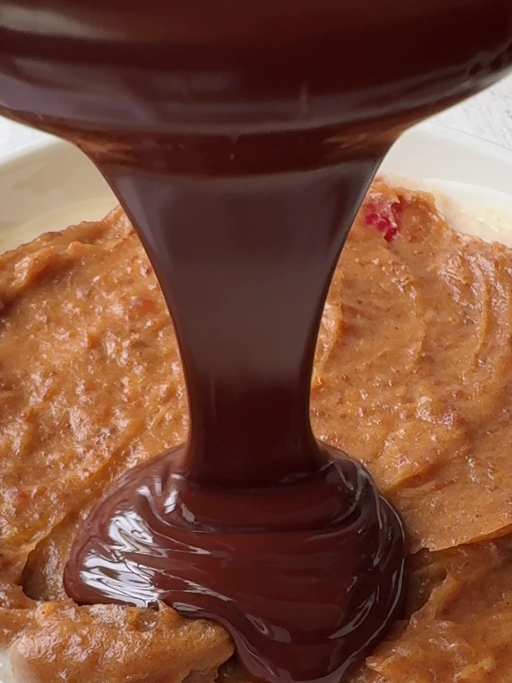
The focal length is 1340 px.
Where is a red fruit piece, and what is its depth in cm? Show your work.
Position in the image: (383, 215)
Opposite edges: (371, 195), (395, 236)
Size in pixels = sqrt((395 - 371)^2 + (236 - 195)^2) = 48 px
True size: about 1.1 cm
Distance from the camera = focal length * true size / size in pixels = 1340 * 1.1 / 48 = 30.7 cm
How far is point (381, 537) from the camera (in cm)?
23.4
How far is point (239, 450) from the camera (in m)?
0.225
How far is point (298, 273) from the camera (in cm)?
20.3
